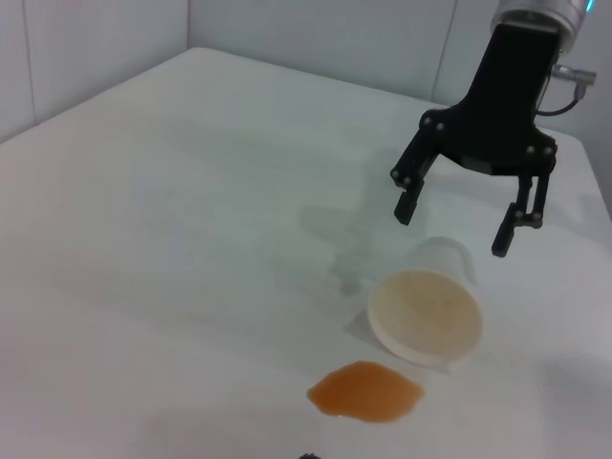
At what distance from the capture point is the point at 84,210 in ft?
1.57

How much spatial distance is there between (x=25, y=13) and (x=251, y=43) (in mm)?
381

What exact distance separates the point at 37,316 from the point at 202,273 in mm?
115

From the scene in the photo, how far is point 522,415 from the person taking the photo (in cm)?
37.0

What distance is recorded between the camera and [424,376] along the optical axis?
1.261 ft

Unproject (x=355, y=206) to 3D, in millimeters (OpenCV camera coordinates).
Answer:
(54, -25, 562)

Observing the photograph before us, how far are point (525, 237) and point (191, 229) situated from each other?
31.7 centimetres

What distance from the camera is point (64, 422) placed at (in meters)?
0.31

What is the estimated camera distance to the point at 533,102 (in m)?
0.38

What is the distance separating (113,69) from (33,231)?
0.33m

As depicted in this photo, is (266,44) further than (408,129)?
Yes

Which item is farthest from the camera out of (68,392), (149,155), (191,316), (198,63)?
(198,63)

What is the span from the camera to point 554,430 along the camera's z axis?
36.4cm

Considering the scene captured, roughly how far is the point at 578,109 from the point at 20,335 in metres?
0.74

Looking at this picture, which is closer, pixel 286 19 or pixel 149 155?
pixel 149 155

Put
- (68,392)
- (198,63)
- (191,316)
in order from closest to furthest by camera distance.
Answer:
(68,392) → (191,316) → (198,63)

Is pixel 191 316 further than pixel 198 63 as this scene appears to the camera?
No

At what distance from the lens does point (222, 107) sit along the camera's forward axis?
71.3cm

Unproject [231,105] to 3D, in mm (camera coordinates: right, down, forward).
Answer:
(-84, -157, 724)

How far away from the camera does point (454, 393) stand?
0.38 meters

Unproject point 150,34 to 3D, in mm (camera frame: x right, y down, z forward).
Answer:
(-196, -259, 771)

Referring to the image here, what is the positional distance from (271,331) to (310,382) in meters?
0.05

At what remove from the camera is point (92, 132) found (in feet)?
1.96
